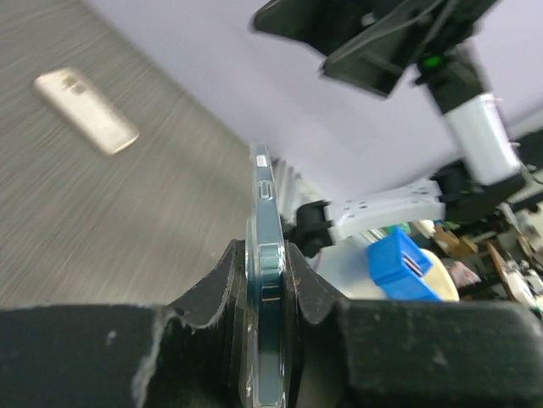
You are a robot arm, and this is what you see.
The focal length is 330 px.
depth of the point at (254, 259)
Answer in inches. I'd say 4.3 in.
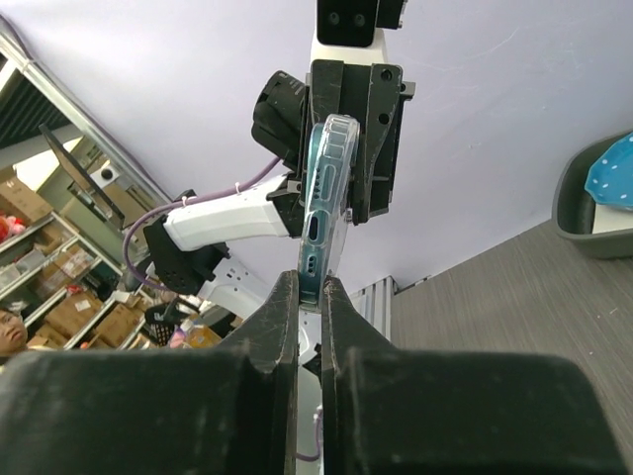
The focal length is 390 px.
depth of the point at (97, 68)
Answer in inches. I'd say 29.3 in.
